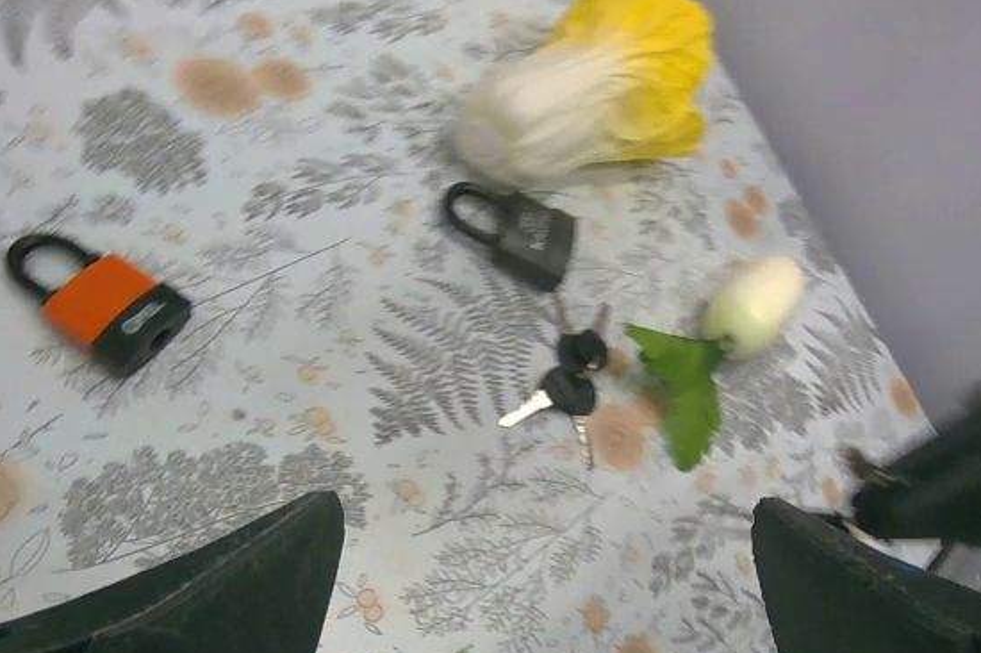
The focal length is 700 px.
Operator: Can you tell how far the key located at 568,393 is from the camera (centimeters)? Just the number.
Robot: 44.2
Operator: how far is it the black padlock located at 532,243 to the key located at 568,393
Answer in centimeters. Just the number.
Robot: 9.8
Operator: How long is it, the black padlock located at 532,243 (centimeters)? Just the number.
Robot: 8.7
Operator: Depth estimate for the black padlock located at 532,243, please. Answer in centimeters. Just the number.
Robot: 44.5
